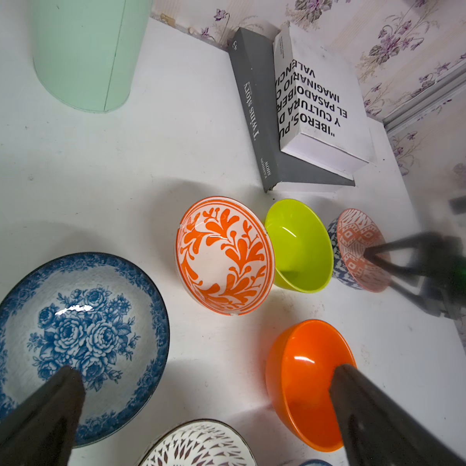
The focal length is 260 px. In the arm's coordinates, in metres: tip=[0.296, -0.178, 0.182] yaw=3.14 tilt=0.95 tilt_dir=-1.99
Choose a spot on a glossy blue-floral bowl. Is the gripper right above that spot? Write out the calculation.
Glossy blue-floral bowl: at (82, 316)
Going straight down, the gripper lands at: (119, 355)
Error right in the image ≈ -0.033 m
Error up in the image ≈ 0.030 m
Image right, in the arm's axes = (cos(yaw), sin(yaw)) = (cos(3.14), sin(3.14)) = (-1.000, 0.002)
Image up, in the arm's axes = (-sin(yaw), cos(yaw)) = (-0.002, -1.000)
Move = error right * image right + error up * image up = -0.033 * (-1.000, 0.002) + 0.030 * (-0.002, -1.000) = (0.033, -0.030) m
Target = tip + move = (0.296, -0.178) + (0.033, -0.030) = (0.329, -0.208) m
Distance to move = sqrt(0.033^2 + (-0.030)^2) = 0.045 m
Lined up (within 0.02 m)? 0.045 >= 0.02, so no
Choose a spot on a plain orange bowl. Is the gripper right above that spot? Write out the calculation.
Plain orange bowl: at (310, 348)
Going straight down, the gripper lands at: (119, 355)
Error right in the image ≈ 0.214 m
Error up in the image ≈ 0.001 m
Image right, in the arm's axes = (cos(yaw), sin(yaw)) = (cos(3.14), sin(3.14)) = (-1.000, 0.002)
Image up, in the arm's axes = (-sin(yaw), cos(yaw)) = (-0.002, -1.000)
Move = error right * image right + error up * image up = 0.214 * (-1.000, 0.002) + 0.001 * (-0.002, -1.000) = (-0.214, -0.001) m
Target = tip + move = (0.296, -0.178) + (-0.214, -0.001) = (0.082, -0.179) m
Distance to move = sqrt((-0.214)^2 + (-0.001)^2) = 0.214 m
Lined up (within 0.02 m)? 0.214 >= 0.02, so no
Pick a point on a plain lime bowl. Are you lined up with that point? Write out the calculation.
Plain lime bowl: at (297, 232)
Going straight down, the gripper lands at: (119, 355)
Error right in the image ≈ 0.224 m
Error up in the image ≈ 0.141 m
Image right, in the arm's axes = (cos(yaw), sin(yaw)) = (cos(3.14), sin(3.14)) = (-1.000, 0.002)
Image up, in the arm's axes = (-sin(yaw), cos(yaw)) = (-0.002, -1.000)
Move = error right * image right + error up * image up = 0.224 * (-1.000, 0.002) + 0.141 * (-0.002, -1.000) = (-0.224, -0.141) m
Target = tip + move = (0.296, -0.178) + (-0.224, -0.141) = (0.072, -0.319) m
Distance to move = sqrt((-0.224)^2 + (-0.141)^2) = 0.265 m
Lined up (within 0.02 m)? 0.265 >= 0.02, so no
